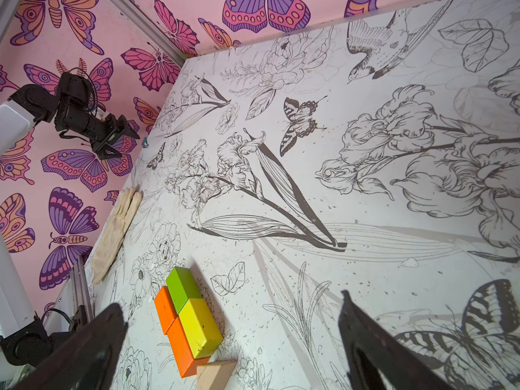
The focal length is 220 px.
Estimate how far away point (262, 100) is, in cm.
38.9
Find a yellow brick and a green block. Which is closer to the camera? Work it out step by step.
Yellow brick: pixel (203, 336), depth ≈ 26.9 cm
Green block: pixel (180, 280), depth ≈ 33.2 cm
Compare the depths: 26.9 < 33.2
Closer: yellow brick
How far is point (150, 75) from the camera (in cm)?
73.3
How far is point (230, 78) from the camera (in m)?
0.485
